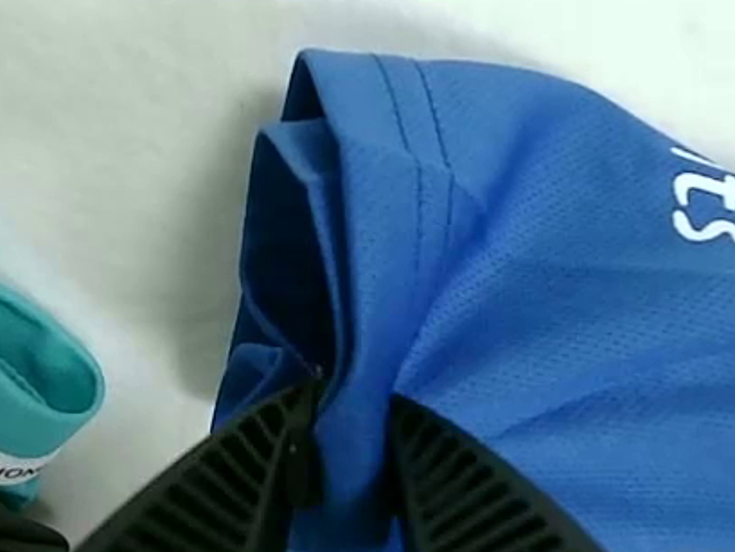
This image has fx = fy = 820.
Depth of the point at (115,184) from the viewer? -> about 16.6 cm
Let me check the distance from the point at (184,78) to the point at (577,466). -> about 10.1 cm
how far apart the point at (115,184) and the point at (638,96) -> about 10.5 cm
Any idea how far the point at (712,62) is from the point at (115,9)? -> about 11.2 cm
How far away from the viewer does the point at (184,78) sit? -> about 15.7 cm
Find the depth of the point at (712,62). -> about 15.5 cm
